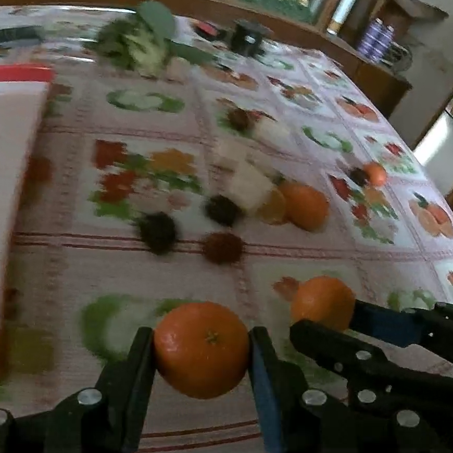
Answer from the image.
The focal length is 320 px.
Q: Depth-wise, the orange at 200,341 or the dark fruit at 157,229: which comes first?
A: the orange
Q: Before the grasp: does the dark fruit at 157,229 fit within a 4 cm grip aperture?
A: yes
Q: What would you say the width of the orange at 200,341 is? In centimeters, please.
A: 3.2 cm
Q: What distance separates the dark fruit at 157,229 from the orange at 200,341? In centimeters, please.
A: 10.6 cm
